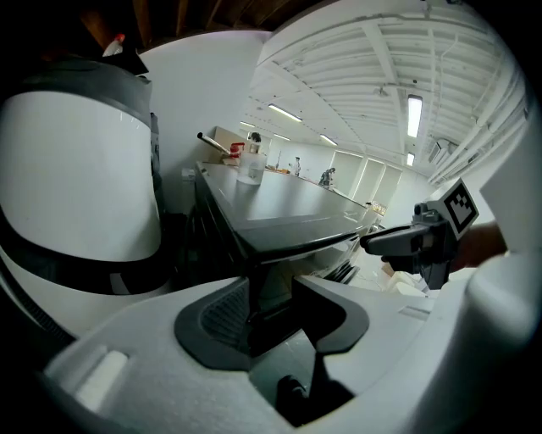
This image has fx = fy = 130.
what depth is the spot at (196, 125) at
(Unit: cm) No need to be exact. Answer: The depth is 103 cm.
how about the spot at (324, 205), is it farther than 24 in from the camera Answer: No.
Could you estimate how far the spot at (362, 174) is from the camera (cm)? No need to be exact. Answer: About 459 cm.
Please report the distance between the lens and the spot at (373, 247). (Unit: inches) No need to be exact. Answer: That's 6 in.
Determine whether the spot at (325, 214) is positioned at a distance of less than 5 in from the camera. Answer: No.
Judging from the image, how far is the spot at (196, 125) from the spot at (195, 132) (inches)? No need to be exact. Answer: Just about 3 in.
